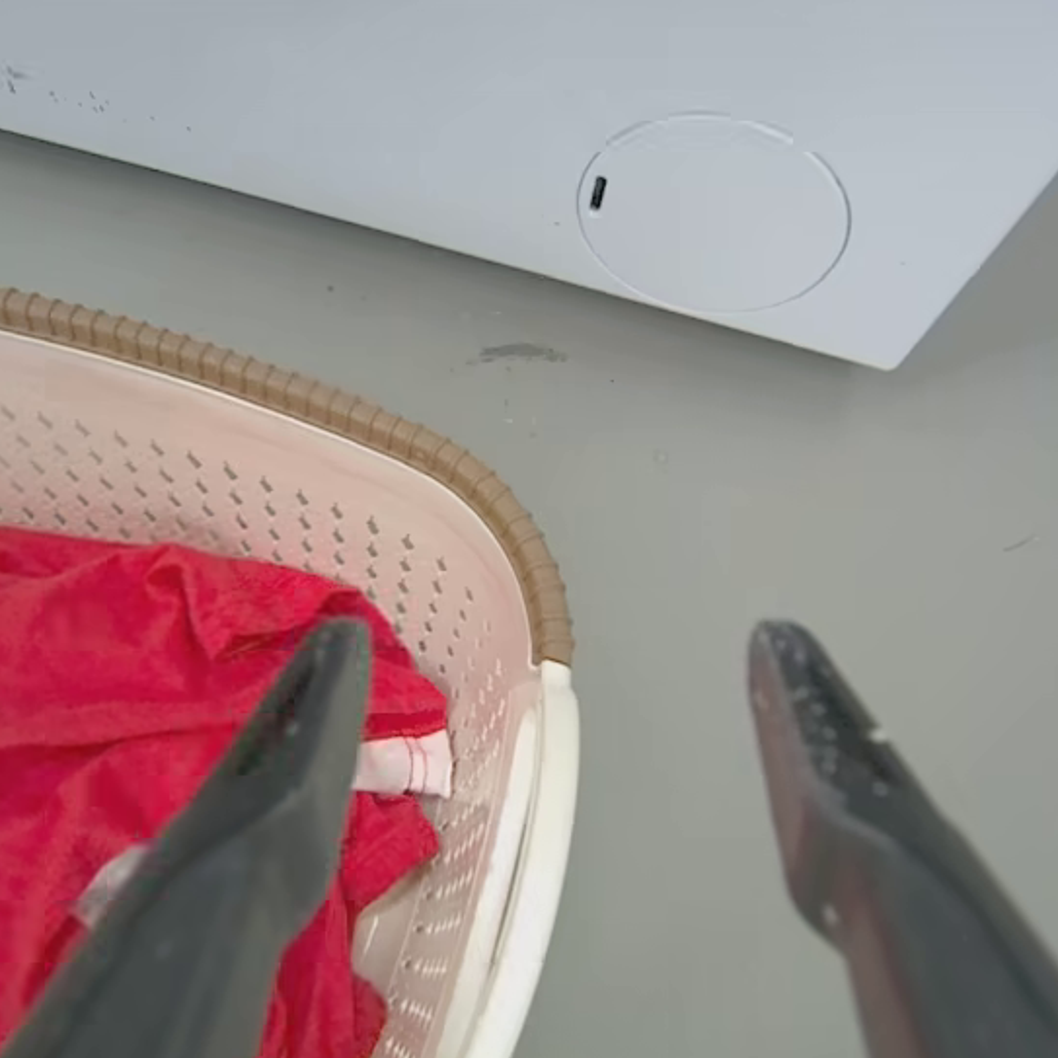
Q: Can I get the width of the round cover? Roughly is fine.
A: 12 cm
